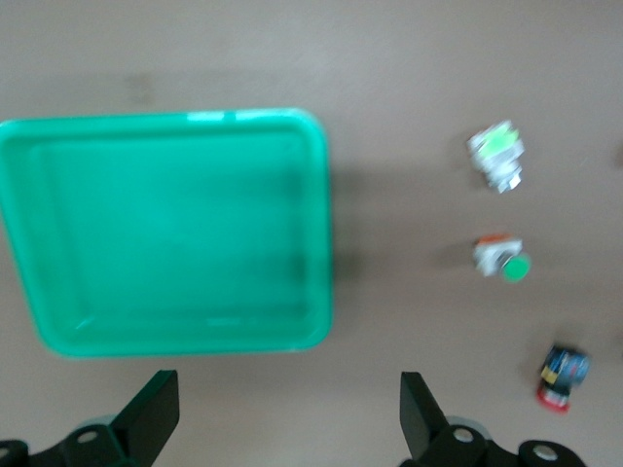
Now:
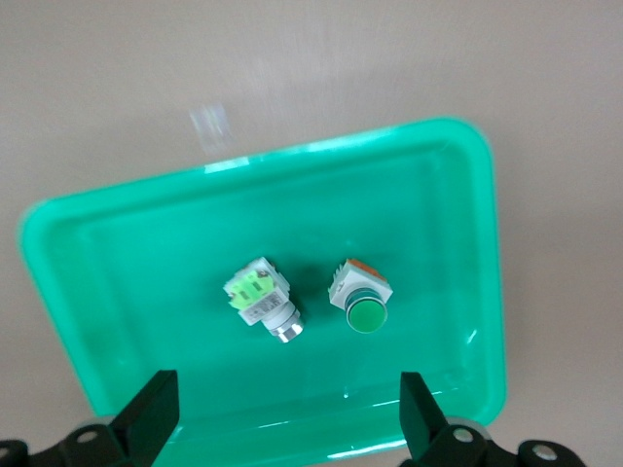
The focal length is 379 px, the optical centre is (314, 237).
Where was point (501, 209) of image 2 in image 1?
[345, 179]
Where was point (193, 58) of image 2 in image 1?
[124, 28]
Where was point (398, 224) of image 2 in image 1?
[267, 177]
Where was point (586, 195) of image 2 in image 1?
[409, 178]
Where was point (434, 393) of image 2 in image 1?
[289, 316]
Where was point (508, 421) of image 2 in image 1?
[345, 348]
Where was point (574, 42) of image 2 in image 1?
[402, 64]
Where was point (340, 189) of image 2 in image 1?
[225, 143]
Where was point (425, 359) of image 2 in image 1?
[283, 287]
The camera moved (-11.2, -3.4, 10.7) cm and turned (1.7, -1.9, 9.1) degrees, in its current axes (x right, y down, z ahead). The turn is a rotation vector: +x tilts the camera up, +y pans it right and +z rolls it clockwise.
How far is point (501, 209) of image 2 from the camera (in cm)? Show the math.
Match in image 1: (345, 179)
Lens distortion: small
Corrected for the turn = (345, 179) rotated by (-1.7, 1.9, -9.1) degrees = (349, 185)
Shift in x = 349 - 501 = -152 px
Pixels from centre = 349 - 314 = 35 px
Depth = (focal length * move right - pixels from centre * move ahead) / shift = (379 * (-11.2) - 35 * 10.7) / (-152) = (-4244.8 - 374.5) / (-152) = -4619.3 / (-152) = 30.4 cm
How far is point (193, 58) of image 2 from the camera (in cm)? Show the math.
Match in image 1: (124, 28)
Lens distortion: small
Corrected for the turn = (124, 28) rotated by (-1.7, 1.9, -9.1) degrees = (113, 76)
Shift in x = 113 - 193 = -80 px
Pixels from centre = 113 - 314 = -201 px
Depth = (focal length * move right - pixels from centre * move ahead) / shift = (379 * (-11.2) - (-201) * 10.7) / (-80) = (-4244.8 - (-2150.7)) / (-80) = -2094.1 / (-80) = 26.2 cm
